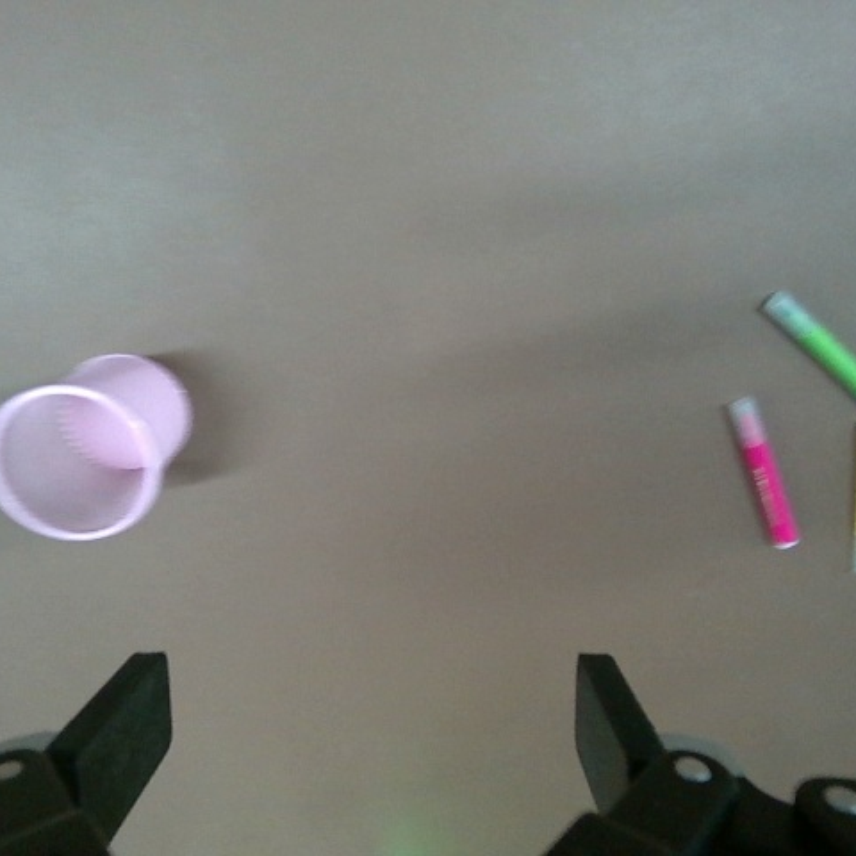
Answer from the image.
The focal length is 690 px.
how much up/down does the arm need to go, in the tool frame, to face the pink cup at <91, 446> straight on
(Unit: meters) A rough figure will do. 0.03 metres up
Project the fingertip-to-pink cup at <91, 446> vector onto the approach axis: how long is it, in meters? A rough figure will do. 0.29 metres
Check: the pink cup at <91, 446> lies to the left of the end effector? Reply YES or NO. YES
